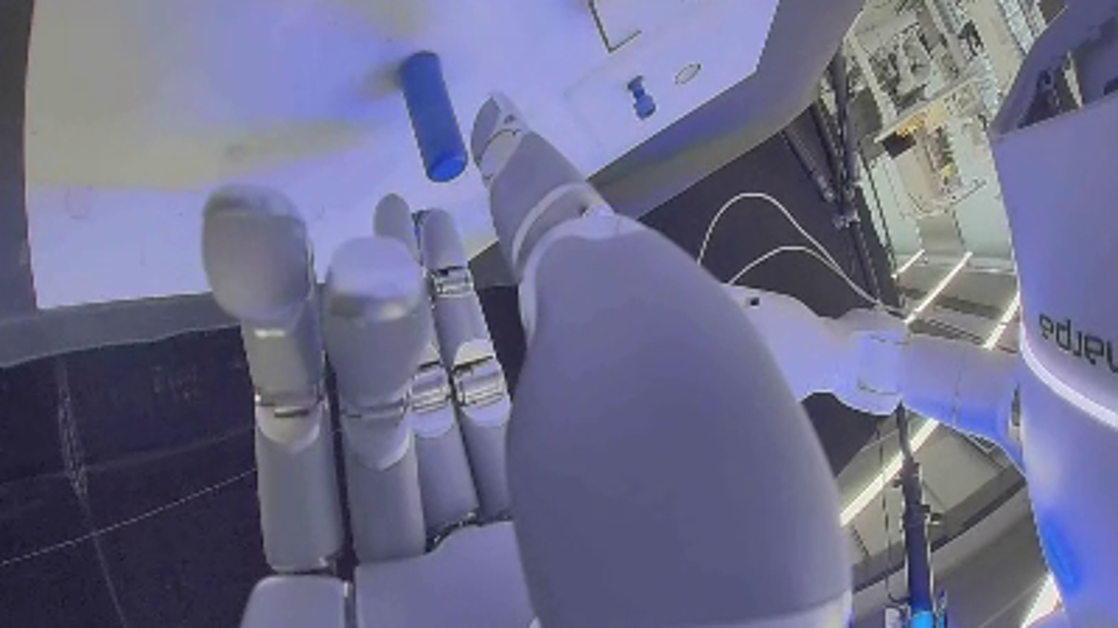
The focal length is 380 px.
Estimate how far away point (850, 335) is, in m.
0.40
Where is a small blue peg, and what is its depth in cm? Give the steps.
Location: (430, 113)
Edge pixels: (413, 53), (450, 176)
Span in pixels = sqrt((450 - 413)**2 + (176 - 53)**2) = 128 px
Physical span ~ 4.5 cm
Distance = focal length * physical span / span in pixels = 380 * 4.5 / 128 = 13.4 cm
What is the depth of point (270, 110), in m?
0.12
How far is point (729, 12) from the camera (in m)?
0.20
